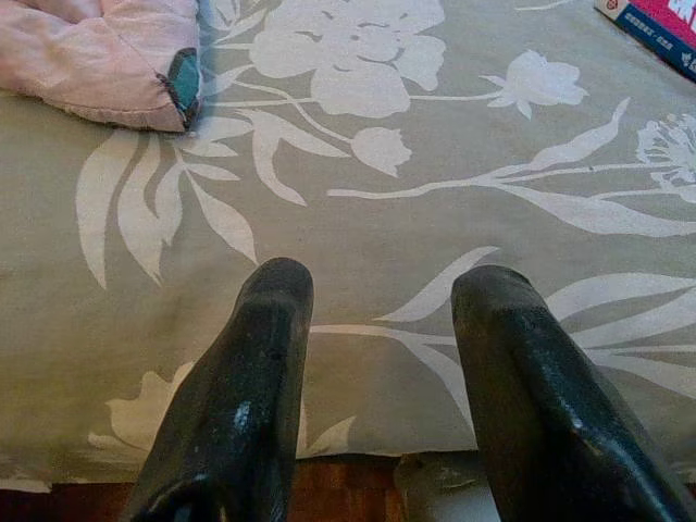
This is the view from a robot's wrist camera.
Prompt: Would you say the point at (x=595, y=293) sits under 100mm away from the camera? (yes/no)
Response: no

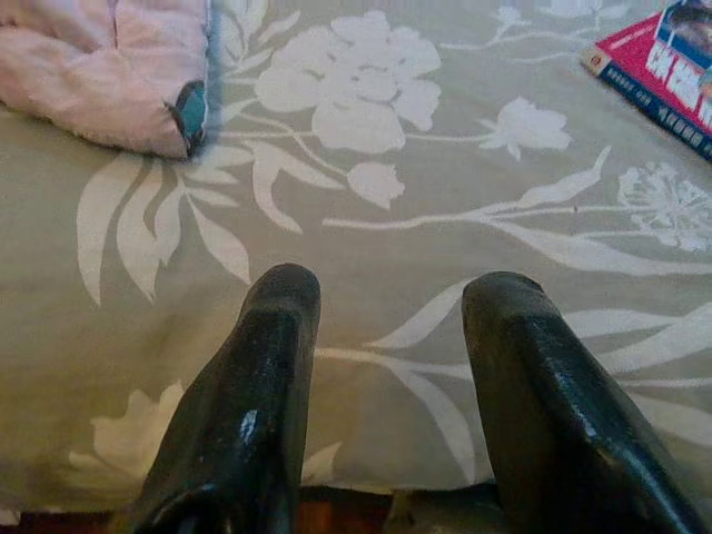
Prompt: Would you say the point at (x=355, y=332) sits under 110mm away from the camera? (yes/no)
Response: no

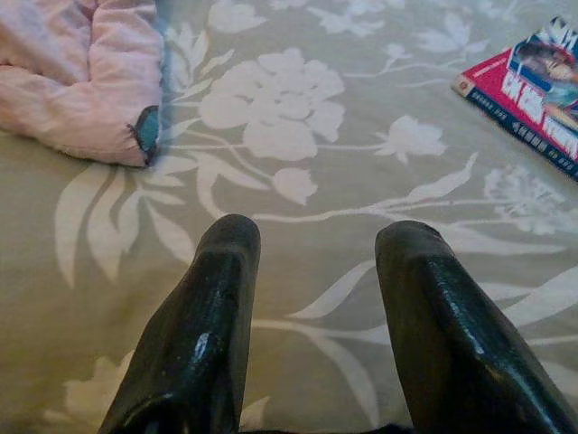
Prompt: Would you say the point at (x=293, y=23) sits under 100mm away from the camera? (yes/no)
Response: no

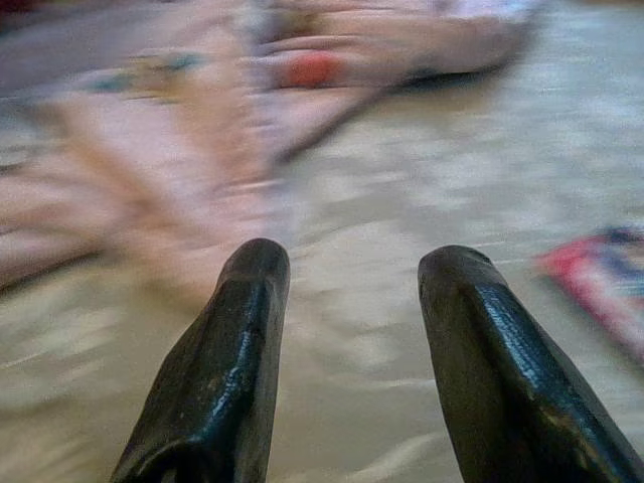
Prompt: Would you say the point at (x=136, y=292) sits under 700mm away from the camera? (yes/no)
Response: yes

